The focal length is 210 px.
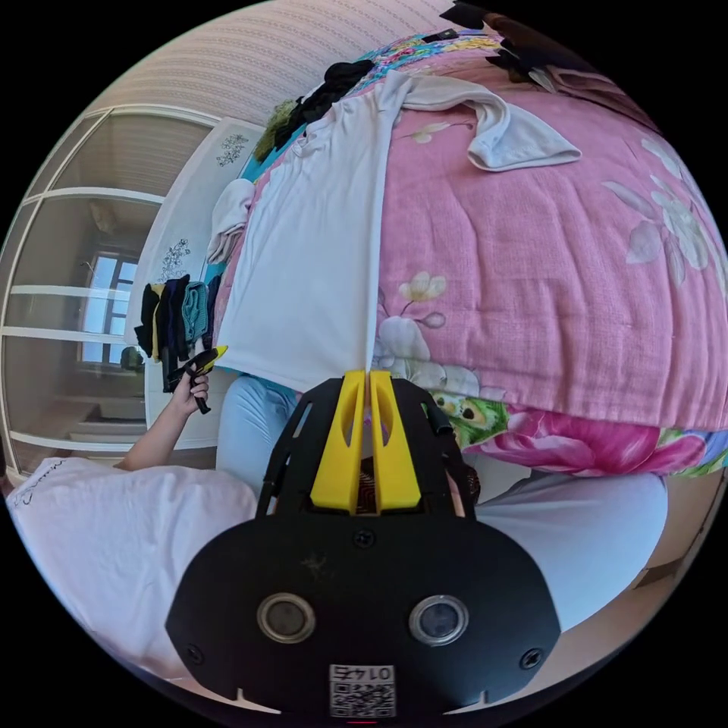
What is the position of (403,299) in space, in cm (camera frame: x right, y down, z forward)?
(4.5, -8.0, 22.1)

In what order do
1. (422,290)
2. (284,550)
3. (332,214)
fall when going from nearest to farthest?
(284,550) < (422,290) < (332,214)

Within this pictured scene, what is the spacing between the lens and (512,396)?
0.165m

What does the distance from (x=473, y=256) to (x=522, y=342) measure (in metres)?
0.093

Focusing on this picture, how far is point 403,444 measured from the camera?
7.6 cm

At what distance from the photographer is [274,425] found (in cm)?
61.6

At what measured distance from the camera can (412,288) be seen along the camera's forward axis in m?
0.213

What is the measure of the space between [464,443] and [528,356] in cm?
12.2

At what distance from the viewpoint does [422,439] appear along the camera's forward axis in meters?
0.077

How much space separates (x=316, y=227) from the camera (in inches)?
13.55

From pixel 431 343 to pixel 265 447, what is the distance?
0.527 m

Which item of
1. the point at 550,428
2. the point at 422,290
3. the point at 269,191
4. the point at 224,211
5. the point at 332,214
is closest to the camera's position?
the point at 550,428

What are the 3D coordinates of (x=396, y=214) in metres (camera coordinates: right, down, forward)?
(0.043, -0.199, 0.223)

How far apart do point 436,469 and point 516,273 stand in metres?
0.176

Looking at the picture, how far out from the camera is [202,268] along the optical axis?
1.267 meters

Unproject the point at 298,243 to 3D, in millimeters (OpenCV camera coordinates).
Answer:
(-134, -268, 382)

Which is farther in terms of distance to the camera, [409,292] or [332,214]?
[332,214]

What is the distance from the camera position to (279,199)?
0.517 m

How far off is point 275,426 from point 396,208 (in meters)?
0.630

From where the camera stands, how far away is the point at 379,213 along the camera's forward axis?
231 mm

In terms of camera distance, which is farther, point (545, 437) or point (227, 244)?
point (227, 244)

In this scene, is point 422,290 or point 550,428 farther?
point 422,290

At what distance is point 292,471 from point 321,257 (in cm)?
34.6
